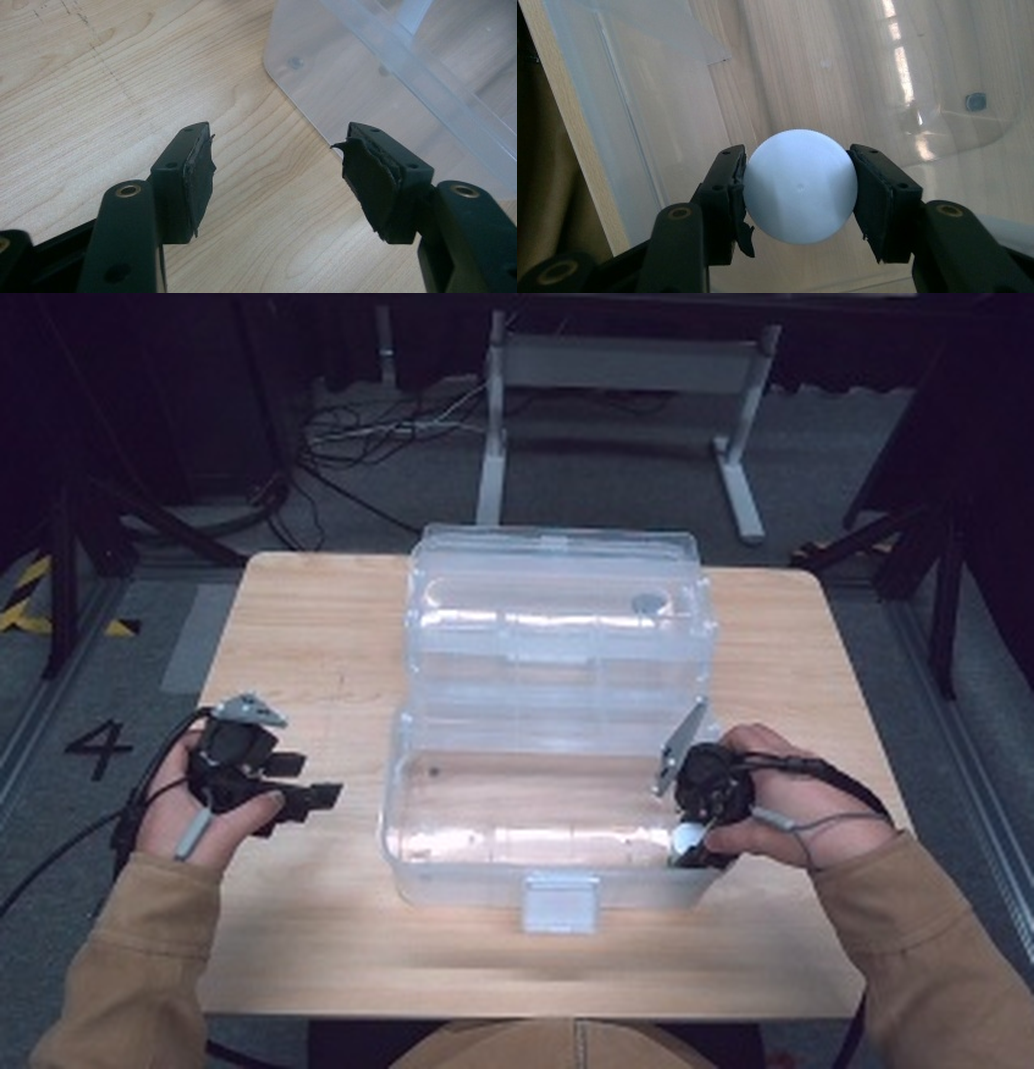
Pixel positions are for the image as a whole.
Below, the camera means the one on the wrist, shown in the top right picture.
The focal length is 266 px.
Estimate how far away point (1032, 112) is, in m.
0.156
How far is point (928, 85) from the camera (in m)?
0.155
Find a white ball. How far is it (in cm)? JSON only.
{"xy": [800, 194], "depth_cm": 8.7}
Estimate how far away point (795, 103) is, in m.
0.159
